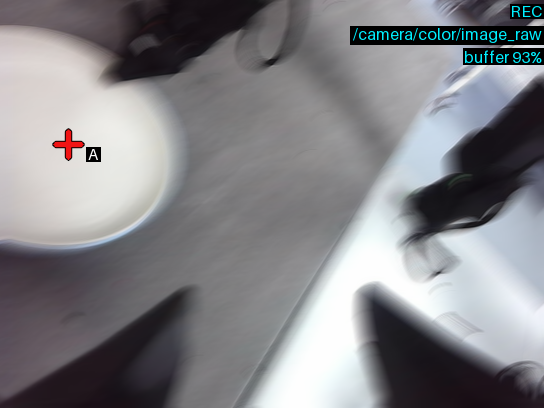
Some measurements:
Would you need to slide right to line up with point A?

no

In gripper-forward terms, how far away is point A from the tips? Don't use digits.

twenty-three centimetres

